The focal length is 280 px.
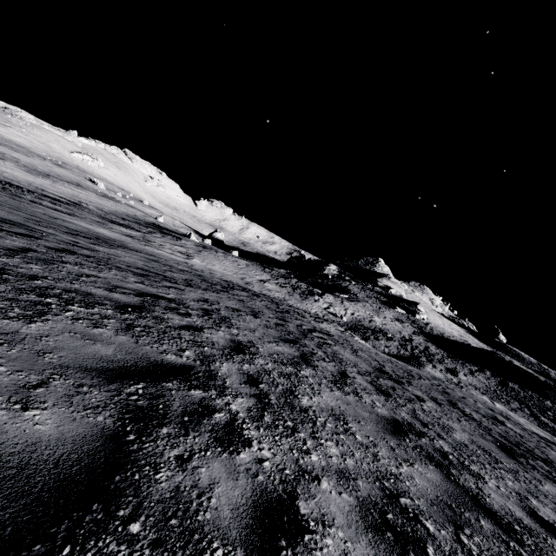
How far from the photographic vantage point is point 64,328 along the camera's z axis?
10.5ft

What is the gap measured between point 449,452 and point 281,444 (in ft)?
12.3

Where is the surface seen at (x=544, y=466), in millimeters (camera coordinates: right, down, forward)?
(6293, 4466, 6570)

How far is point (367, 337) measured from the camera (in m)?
25.4

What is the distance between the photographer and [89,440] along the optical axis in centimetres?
182

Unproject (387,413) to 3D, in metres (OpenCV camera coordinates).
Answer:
(2.16, 2.66, 5.47)

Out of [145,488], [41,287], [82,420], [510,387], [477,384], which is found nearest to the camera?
[145,488]

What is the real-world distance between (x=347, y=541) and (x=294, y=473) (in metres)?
0.63

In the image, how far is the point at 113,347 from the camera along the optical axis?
326 cm

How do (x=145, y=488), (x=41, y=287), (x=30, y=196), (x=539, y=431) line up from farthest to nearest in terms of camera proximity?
(x=30, y=196) → (x=539, y=431) → (x=41, y=287) → (x=145, y=488)

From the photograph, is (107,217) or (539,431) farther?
(107,217)

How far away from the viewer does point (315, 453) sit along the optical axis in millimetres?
2865

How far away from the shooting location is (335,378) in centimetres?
646

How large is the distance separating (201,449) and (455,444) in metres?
5.43

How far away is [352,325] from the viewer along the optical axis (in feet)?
92.8

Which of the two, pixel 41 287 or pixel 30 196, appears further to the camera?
pixel 30 196

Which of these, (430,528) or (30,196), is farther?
(30,196)

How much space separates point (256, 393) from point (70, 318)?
258 cm

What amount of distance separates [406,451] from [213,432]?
119 inches

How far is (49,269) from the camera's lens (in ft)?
17.4

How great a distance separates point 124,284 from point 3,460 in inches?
227

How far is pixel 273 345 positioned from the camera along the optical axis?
7.08 metres

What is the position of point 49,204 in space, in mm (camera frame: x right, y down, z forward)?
(-15144, -4856, 18391)
